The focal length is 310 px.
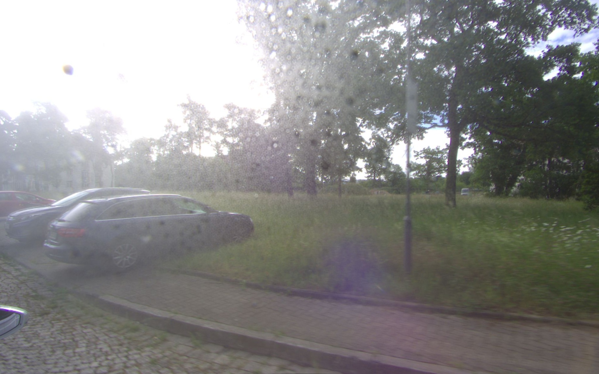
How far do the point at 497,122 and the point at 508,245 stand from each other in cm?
2123

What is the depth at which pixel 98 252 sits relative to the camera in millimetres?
5546

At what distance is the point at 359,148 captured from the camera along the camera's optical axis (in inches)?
1237

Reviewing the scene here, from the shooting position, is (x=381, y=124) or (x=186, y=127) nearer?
(x=381, y=124)

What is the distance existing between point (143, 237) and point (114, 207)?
803 millimetres

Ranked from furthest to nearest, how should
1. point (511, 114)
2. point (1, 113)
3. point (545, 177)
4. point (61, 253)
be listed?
1. point (1, 113)
2. point (545, 177)
3. point (511, 114)
4. point (61, 253)

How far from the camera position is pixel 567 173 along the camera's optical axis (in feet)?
115

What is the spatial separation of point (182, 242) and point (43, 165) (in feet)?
235

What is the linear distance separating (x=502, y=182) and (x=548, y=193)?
7.32 m

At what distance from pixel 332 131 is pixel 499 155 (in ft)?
76.6

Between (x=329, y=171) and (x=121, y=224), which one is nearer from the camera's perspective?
(x=121, y=224)

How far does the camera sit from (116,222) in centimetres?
585

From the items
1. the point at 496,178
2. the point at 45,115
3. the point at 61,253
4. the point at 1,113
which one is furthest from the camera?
the point at 45,115

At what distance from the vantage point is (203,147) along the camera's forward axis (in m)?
69.1

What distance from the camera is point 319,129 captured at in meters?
32.0

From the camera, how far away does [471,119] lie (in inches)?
737

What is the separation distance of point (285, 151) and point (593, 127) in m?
20.4

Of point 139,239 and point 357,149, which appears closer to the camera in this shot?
point 139,239

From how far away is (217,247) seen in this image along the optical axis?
8064 millimetres

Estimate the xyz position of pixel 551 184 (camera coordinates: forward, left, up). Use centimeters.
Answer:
(3533, -2909, 22)

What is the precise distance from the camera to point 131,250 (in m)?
6.03

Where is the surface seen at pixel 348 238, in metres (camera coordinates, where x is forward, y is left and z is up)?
(6.06, -0.96, -0.99)

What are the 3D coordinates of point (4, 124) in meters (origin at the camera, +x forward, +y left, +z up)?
(45.79, 43.79, 8.97)
